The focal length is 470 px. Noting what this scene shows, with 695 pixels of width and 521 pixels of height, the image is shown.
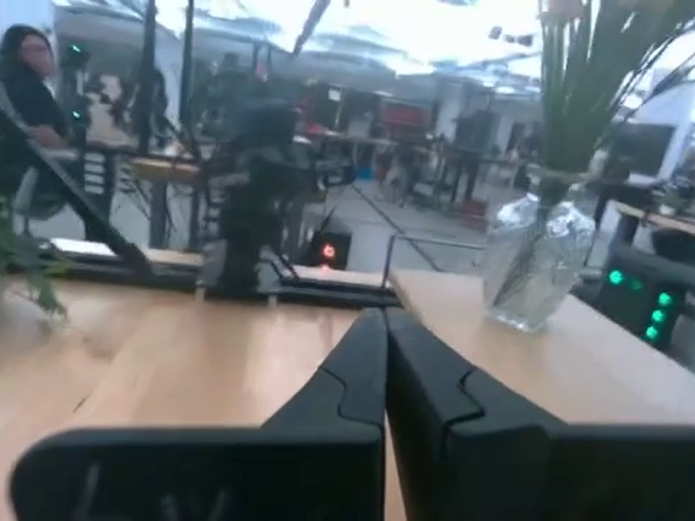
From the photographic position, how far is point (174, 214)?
6.474ft

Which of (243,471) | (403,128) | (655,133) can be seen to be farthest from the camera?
(403,128)

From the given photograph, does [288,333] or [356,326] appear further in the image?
[288,333]

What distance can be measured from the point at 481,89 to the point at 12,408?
16.258ft

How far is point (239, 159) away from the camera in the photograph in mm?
529

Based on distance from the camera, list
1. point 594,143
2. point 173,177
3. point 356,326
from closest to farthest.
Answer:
point 356,326
point 594,143
point 173,177

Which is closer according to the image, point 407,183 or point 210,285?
point 210,285

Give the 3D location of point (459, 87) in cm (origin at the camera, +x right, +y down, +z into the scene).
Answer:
(111.7, -172.6, 467.5)

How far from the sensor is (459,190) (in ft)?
16.331

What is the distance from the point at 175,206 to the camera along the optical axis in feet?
6.436

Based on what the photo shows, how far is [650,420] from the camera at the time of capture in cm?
27.3

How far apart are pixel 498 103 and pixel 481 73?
35.4 centimetres

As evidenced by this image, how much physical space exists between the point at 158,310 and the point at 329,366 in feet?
2.005

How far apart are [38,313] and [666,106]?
14.469 ft

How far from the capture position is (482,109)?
475.9 cm

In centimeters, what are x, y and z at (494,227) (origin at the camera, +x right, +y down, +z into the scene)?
(11.6, -2.6, 37.4)

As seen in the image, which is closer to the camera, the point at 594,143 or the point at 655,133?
the point at 594,143

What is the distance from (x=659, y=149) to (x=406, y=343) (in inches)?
175.74

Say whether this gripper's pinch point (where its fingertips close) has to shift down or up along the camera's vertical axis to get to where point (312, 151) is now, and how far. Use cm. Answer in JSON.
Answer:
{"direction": "up", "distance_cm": 14.6}

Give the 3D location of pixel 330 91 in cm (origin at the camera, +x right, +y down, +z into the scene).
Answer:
(-16.5, -164.5, 455.8)

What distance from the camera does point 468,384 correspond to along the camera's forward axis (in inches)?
2.80

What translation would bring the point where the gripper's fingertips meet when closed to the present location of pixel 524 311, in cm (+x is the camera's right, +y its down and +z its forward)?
(13.3, 2.3, 26.7)

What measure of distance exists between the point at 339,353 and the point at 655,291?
3.397 meters

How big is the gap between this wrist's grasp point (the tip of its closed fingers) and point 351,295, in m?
0.649

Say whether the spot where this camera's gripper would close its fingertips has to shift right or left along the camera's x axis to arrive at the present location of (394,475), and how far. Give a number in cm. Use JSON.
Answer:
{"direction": "right", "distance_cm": 3.2}

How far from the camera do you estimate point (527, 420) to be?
6.0cm

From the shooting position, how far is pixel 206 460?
3.4 cm
